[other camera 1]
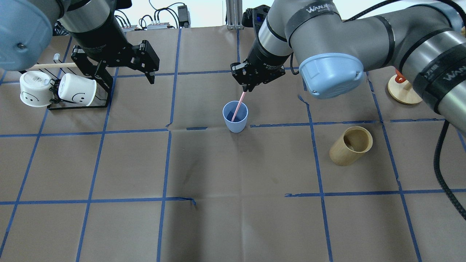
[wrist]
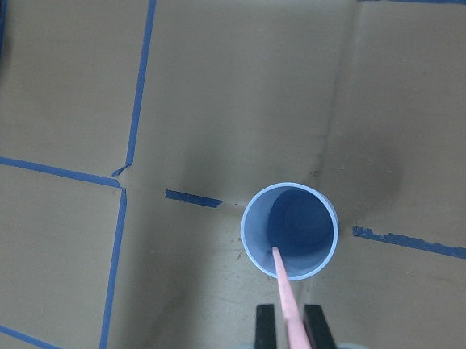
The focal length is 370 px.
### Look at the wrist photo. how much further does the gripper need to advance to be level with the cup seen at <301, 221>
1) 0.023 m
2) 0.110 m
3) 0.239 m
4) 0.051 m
3) 0.239 m

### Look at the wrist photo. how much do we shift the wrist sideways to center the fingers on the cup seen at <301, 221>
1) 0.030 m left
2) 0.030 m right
2) 0.030 m right

